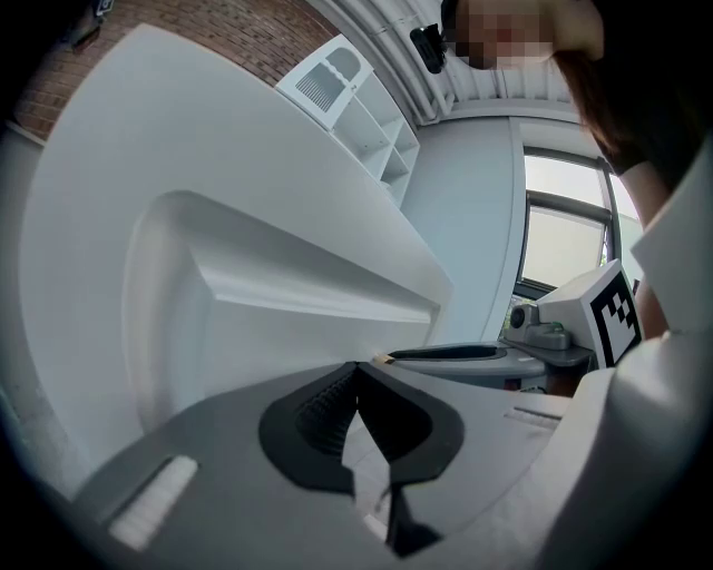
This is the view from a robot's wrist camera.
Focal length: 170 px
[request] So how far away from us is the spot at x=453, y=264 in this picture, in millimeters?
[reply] Roughly 1119mm.
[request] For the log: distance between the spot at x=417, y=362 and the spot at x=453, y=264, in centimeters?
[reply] I'd say 122.8cm.
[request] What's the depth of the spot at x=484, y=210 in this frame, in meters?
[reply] The camera is 1.044m from the spot at x=484, y=210.
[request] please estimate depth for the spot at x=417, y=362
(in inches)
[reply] 4.2in or so.
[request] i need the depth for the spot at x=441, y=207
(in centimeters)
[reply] Its depth is about 125.0cm.
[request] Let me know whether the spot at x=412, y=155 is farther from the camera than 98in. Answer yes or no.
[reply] no
